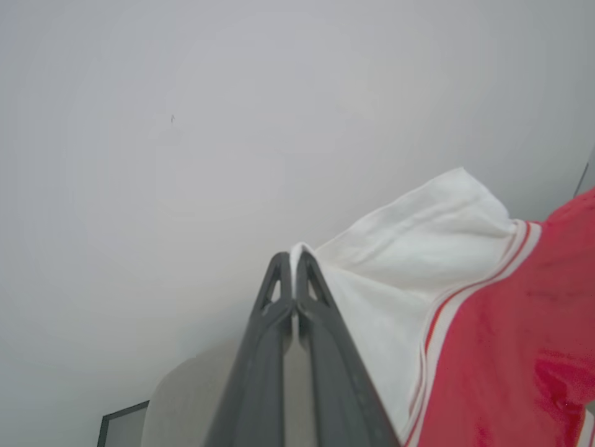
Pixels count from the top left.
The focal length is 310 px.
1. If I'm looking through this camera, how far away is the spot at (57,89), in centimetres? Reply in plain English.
Somewhere near 32.9 cm.
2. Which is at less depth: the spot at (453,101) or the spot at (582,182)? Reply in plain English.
That's the spot at (453,101).
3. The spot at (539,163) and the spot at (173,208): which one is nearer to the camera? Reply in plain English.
Looks like the spot at (173,208).
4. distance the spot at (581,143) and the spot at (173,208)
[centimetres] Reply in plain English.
About 72.4 cm, straight-line.
